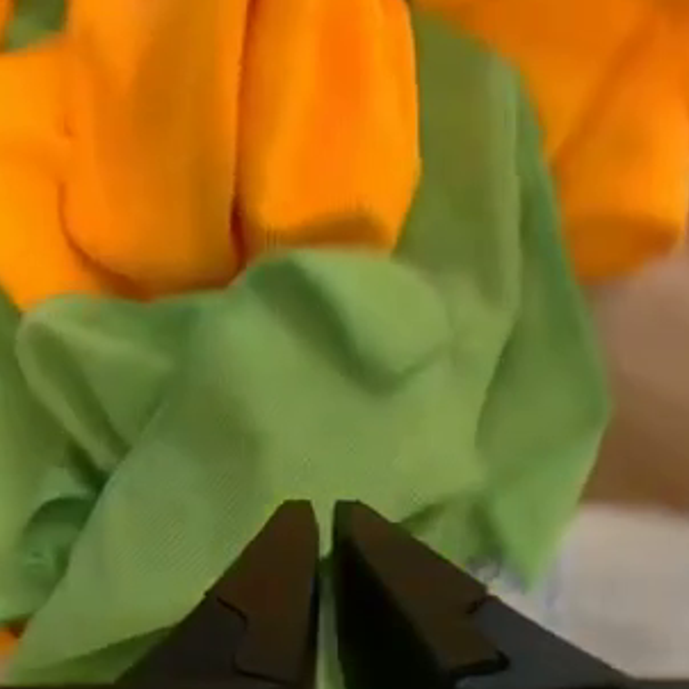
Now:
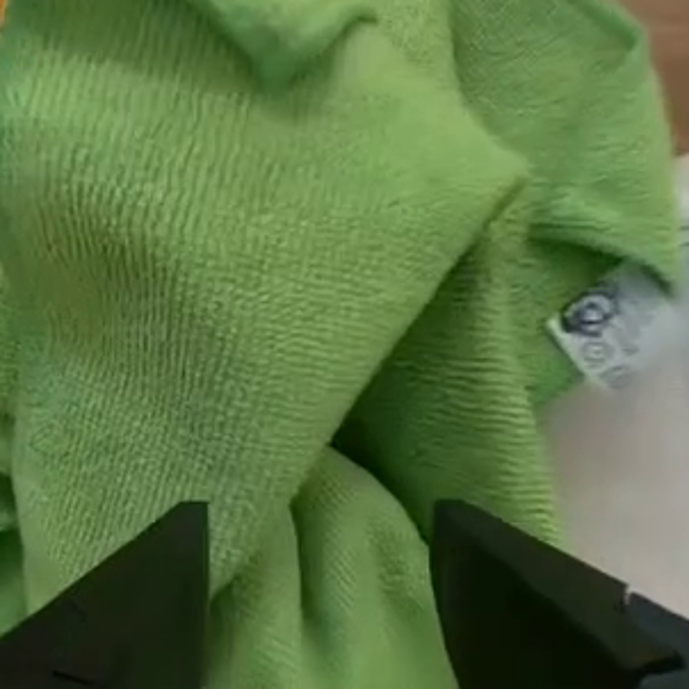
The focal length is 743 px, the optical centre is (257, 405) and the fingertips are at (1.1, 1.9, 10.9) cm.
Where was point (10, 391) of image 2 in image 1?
[131, 433]
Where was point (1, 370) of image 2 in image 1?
[133, 418]
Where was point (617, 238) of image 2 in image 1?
[513, 540]
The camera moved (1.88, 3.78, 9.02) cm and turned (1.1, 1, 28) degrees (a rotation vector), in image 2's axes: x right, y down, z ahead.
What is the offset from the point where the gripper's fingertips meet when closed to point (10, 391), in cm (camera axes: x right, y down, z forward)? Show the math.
Match in image 1: (131, 433)
Lens distortion: small
Corrected for the turn = (131, 433) rotated by (-1.1, -1, -28) degrees = (149, 506)
Parallax in x = 149 − 10 = 139 px
Pixels from centre = 149 − 257 = -108 px
Depth = (focal length × move right − pixels from centre × move ahead) ÷ parallax = (743 × 1.88 − (-108) × 9.02) ÷ 139 = (1396.84 − (-974.16)) ÷ 139 = 2371 ÷ 139 = 17.1 cm
Right of the camera = (x − centre x) × depth ÷ focal length = (10 − 257) × 17.1 ÷ 743 = -5.7 cm
Down from the camera = (y − centre y) × depth ÷ focal length = (391 − 405) × 17.1 ÷ 743 = -0.3 cm
Offset = (right, down, depth) − fingertips = (-5.7, -0.3, 17.1) − (1.1, 1.9, 10.9) = (-6.8, -2.2, 6.2) cm
Is that point where the fingertips would close? no
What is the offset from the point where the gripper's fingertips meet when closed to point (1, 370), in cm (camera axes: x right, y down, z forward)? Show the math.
Match in image 1: (133, 418)
Lens distortion: small
Corrected for the turn = (133, 418) rotated by (-1.1, -1, -28) degrees = (144, 492)
Parallax in x = 144 − 1 = 143 px
Pixels from centre = 144 − 257 = -113 px
Depth = (focal length × move right − pixels from centre × move ahead) ÷ parallax = (743 × 1.88 − (-113) × 9.02) ÷ 143 = (1396.84 − (-1019.26)) ÷ 143 = 2416.1 ÷ 143 = 16.9 cm
Right of the camera = (x − centre x) × depth ÷ focal length = (1 − 257) × 16.9 ÷ 743 = -5.8 cm
Down from the camera = (y − centre y) × depth ÷ focal length = (370 − 405) × 16.9 ÷ 743 = -0.8 cm
Offset = (right, down, depth) − fingertips = (-5.8, -0.8, 16.9) − (1.1, 1.9, 10.9) = (-6.9, -2.7, 6.0) cm
Is that point where the fingertips would close? no
